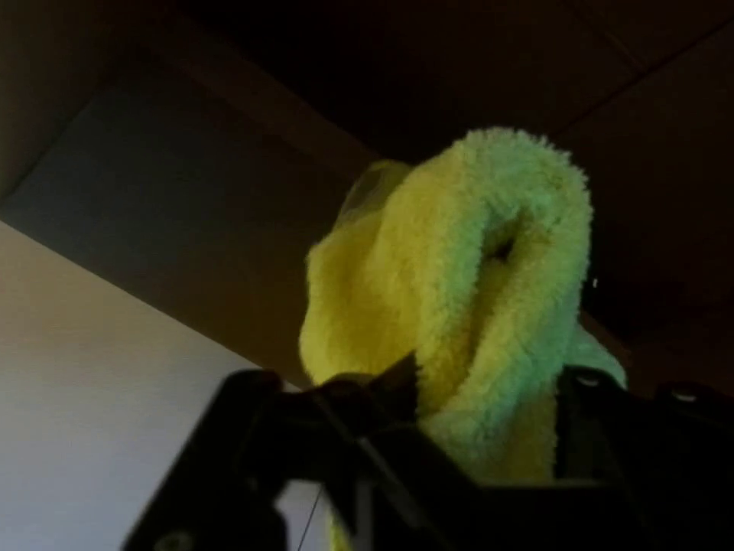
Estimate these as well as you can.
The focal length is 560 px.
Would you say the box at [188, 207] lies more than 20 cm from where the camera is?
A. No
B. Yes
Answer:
B
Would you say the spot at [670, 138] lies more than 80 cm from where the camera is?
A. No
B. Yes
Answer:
A
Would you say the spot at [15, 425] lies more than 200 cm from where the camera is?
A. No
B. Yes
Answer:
A
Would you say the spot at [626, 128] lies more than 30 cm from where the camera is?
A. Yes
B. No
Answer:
A
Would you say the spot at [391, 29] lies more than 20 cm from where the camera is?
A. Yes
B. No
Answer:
A
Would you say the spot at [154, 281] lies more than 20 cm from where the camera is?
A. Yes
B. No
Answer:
A
